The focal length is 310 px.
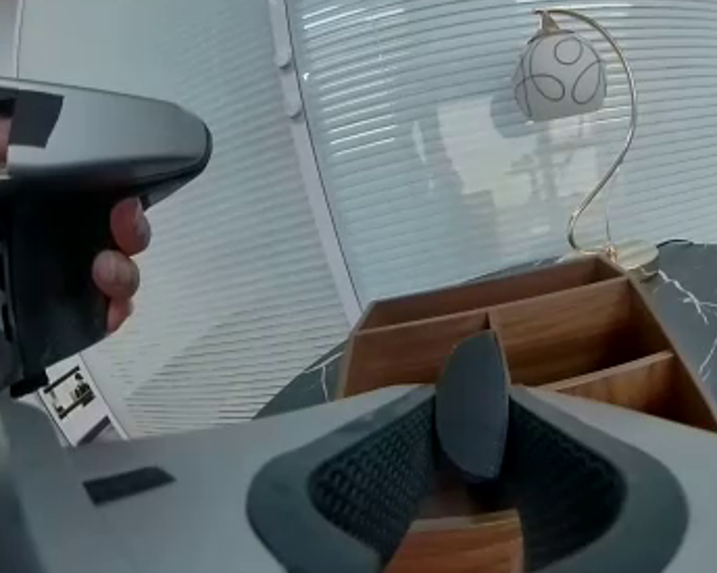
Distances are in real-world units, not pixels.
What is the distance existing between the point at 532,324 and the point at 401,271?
0.452 metres

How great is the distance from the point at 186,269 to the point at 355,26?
0.636 meters

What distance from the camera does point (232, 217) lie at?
0.674 metres

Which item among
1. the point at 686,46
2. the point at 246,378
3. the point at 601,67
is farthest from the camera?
the point at 246,378

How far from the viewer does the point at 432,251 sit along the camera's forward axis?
1.911ft

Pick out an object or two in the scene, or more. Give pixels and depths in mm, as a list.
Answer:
- remote control [472,407]: 98 mm

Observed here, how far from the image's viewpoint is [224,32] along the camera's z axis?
0.545m

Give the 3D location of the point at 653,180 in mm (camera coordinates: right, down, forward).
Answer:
(556, -195, 403)

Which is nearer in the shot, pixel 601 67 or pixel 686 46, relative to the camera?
pixel 601 67

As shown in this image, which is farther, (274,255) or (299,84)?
(274,255)

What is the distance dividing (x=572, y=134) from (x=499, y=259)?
0.915ft

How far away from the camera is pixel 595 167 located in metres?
0.435

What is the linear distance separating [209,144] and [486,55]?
1.771 ft

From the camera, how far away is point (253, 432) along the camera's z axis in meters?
0.086

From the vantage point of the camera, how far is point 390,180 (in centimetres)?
55.8

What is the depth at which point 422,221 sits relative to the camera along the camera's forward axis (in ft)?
1.866

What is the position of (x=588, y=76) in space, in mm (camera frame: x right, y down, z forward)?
(246, -241, 239)

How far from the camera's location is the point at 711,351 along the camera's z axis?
15.9cm
